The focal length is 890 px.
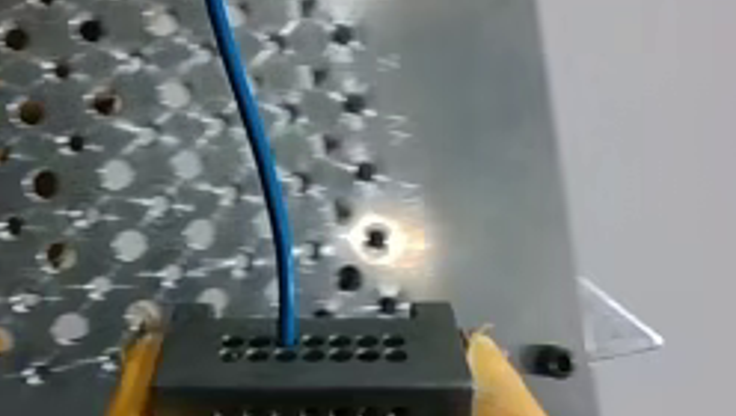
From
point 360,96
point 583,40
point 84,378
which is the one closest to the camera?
point 84,378

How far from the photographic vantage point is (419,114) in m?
0.27

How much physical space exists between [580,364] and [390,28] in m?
0.12

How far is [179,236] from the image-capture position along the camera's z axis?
246 millimetres

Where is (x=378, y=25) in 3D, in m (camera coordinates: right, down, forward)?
(0.003, -0.053, 0.263)

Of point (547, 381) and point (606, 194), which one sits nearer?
point (547, 381)

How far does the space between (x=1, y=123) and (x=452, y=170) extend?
128 millimetres

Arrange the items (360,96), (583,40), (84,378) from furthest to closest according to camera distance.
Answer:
(583,40) > (360,96) > (84,378)

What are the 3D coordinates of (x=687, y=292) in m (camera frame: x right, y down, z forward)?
(0.108, 0.029, 0.313)

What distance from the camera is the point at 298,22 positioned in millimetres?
257

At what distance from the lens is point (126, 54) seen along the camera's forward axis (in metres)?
0.24

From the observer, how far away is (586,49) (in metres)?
0.30

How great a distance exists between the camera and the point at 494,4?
273mm

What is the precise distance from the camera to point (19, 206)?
235mm

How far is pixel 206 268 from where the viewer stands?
0.814 feet

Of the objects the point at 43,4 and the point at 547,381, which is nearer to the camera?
the point at 43,4

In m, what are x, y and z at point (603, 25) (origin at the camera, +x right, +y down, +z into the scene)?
(0.077, -0.060, 0.304)

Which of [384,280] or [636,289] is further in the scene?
[636,289]

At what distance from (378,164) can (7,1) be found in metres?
0.11

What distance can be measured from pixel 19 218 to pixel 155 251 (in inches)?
1.48

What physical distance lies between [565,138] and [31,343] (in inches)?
7.02

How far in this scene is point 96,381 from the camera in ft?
0.79
